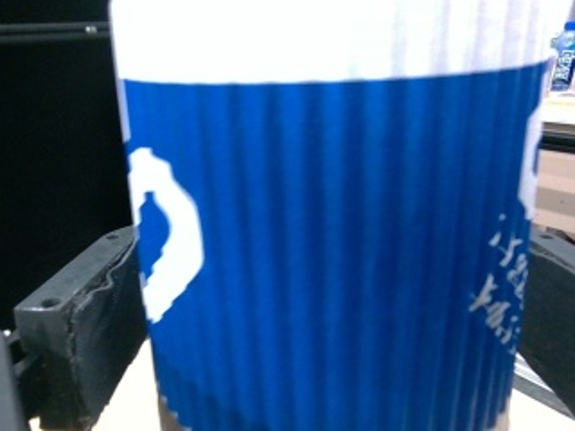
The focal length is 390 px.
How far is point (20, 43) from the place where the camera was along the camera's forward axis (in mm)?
924

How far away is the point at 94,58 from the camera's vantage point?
104.4 centimetres

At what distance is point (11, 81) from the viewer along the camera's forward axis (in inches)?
36.70

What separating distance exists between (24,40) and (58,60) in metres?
0.080

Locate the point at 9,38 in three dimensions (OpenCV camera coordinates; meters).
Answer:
(-0.649, -0.414, 0.907)

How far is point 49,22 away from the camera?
97.5 centimetres

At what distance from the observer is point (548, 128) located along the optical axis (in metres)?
1.194

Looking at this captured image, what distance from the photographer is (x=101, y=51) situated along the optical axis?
1051mm

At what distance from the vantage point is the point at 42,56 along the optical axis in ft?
3.159

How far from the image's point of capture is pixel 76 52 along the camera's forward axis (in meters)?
1.011

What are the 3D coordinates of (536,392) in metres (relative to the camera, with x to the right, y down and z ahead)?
(0.277, 0.197, 0.430)
